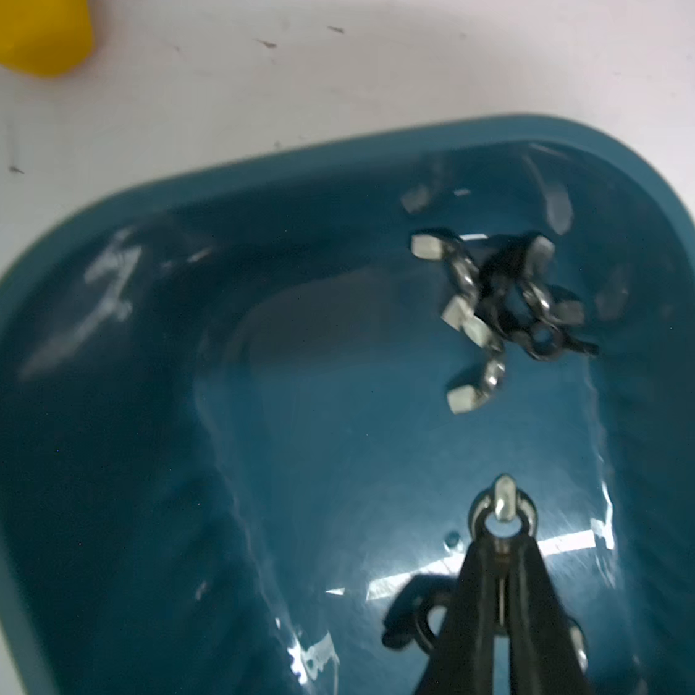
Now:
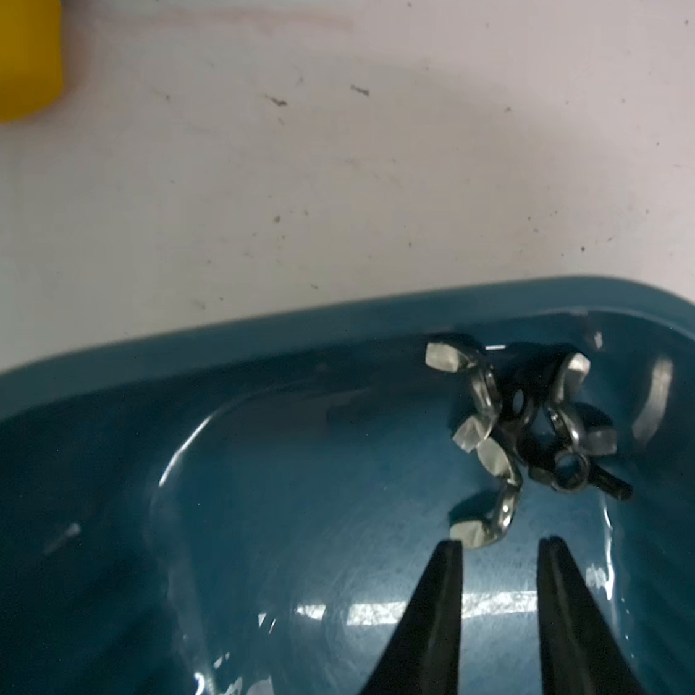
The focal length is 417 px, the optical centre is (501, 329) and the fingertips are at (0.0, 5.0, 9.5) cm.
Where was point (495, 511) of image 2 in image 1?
[482, 373]
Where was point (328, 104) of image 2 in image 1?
[310, 43]
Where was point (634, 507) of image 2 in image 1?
[602, 362]
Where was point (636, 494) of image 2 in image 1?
[603, 351]
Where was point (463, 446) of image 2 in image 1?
[451, 323]
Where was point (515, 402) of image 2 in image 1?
[492, 282]
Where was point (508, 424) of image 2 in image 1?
[487, 299]
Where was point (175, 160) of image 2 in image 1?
[188, 101]
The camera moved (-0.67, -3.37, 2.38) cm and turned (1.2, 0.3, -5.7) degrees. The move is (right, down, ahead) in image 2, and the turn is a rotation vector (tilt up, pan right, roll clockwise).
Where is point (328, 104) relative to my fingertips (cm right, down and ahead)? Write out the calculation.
In image 1: (310, 43)
Lens distortion: small, but non-square pixels can throw off triangulation
Depth by eye: about 11.9 cm
Right of the camera: about -5.0 cm
Down from the camera: about -6.0 cm
Offset = (right, down, depth) - fingertips = (-5.0, -6.0, 11.9) - (0.0, 5.0, 9.5) = (-5.0, -11.0, 2.4) cm
Would the fingertips close on that exact spot? no
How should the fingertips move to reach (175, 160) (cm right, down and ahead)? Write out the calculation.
In image 1: (188, 101)
Lens distortion: small
Corrected for the turn = (188, 101) rotated by (-1.2, -0.3, 5.7) degrees = (212, 82)
Disparity in y = 82 - 160 = -78 px
Pixels from centre = 82 - 329 = -247 px
Depth = (focal length * move down - pixels from centre * move ahead) / disparity = (417 * (-3.37) - (-247) * 2.38) / (-78) = (-1405.29 - (-587.86)) / (-78) = -817.43 / (-78) = 10.5 cm
Right of the camera: about -8.2 cm
Down from the camera: about -4.0 cm
Offset = (right, down, depth) - fingertips = (-8.2, -4.0, 10.5) - (0.0, 5.0, 9.5) = (-8.2, -9.0, 1.0) cm
Would the fingertips close on that exact spot? no
